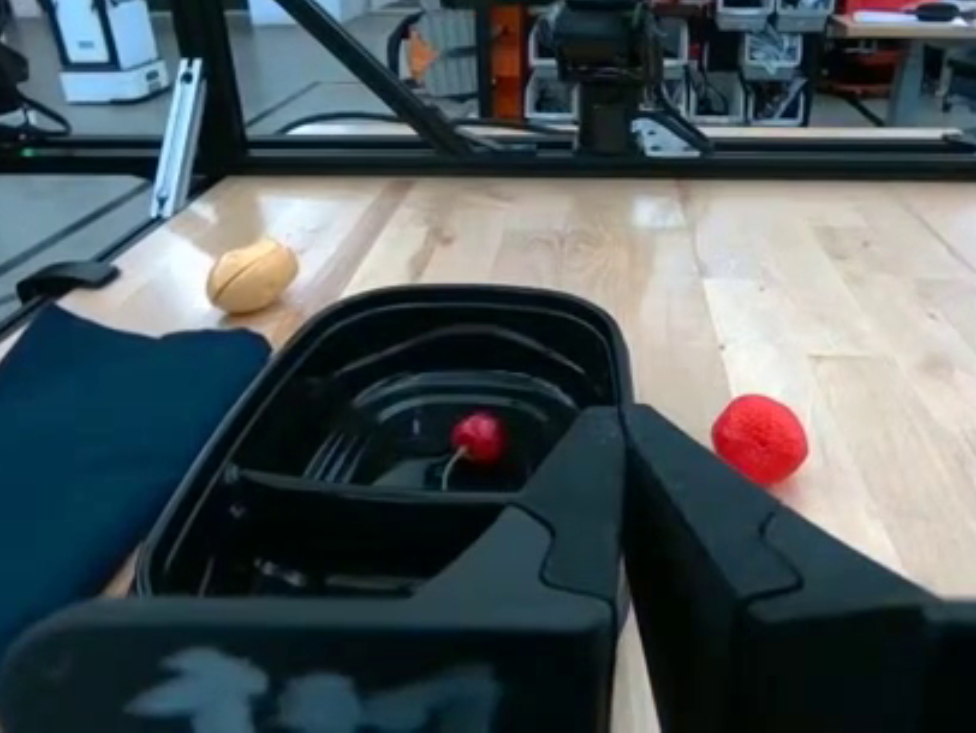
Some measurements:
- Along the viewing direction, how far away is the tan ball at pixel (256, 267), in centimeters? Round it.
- I'd say 47 cm.
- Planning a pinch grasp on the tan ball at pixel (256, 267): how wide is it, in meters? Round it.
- roughly 0.04 m
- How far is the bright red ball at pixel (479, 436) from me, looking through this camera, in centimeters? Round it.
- Looks like 34 cm.
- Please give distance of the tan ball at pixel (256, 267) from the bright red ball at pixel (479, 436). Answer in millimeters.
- Around 208 mm, point to point.
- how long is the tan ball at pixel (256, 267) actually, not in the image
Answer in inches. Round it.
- 2 in.
